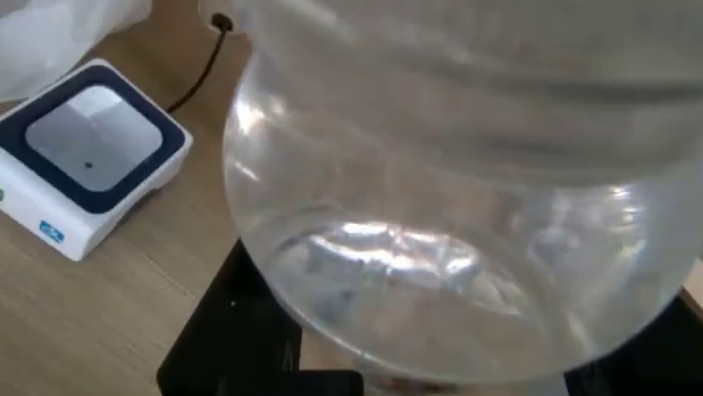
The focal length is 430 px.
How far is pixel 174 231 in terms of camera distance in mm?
395

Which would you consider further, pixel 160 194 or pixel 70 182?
pixel 160 194

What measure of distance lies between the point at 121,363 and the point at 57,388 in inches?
1.55

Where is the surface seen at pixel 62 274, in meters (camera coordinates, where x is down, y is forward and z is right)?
(0.057, 0.337, -0.216)

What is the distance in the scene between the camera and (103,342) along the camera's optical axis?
33.6 cm

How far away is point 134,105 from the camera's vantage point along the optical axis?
35.2cm

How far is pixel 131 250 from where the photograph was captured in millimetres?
370

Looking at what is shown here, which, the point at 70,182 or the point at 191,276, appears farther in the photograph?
the point at 191,276

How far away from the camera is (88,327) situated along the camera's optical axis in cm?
33.4

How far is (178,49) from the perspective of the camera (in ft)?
1.54

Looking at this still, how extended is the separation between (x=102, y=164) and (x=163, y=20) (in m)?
0.22

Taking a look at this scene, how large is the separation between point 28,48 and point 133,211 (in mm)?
141

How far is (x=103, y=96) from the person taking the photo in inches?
13.38

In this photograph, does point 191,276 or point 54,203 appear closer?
point 54,203

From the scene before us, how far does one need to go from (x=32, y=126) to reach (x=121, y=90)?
0.07 m

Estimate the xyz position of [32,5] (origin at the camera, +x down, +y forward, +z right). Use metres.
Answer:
(-0.139, 0.320, -0.231)

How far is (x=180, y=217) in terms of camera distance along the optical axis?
403 mm

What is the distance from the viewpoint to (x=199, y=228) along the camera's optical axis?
1.341 ft

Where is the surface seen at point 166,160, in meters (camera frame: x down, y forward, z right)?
(-0.031, 0.358, -0.150)

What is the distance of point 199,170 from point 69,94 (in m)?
0.13

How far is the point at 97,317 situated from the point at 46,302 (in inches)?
1.35
